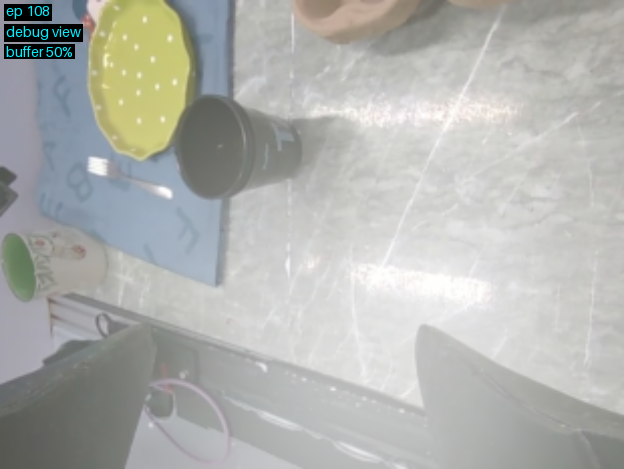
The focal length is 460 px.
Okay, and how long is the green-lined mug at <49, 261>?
15.1 centimeters.
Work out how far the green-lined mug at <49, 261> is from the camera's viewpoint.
64.3 centimeters.
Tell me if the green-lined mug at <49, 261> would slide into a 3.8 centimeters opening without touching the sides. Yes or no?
No.
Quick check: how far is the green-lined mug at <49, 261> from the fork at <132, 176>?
16.8 centimeters.
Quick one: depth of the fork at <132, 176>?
62.8 centimeters.
